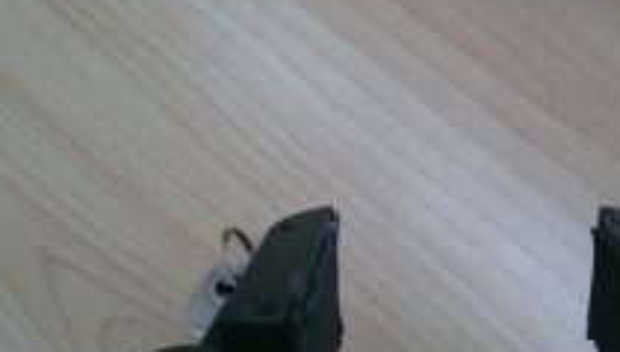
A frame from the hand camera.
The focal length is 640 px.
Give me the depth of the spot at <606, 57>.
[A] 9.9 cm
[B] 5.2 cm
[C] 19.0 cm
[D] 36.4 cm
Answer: C
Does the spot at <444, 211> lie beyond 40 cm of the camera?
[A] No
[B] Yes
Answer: A
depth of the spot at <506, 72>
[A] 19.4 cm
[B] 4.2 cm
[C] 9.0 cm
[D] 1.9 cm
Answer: A
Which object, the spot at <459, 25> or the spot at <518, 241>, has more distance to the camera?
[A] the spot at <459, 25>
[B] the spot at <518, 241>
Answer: A
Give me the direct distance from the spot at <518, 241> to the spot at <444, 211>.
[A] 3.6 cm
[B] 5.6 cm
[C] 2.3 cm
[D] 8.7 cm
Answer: C
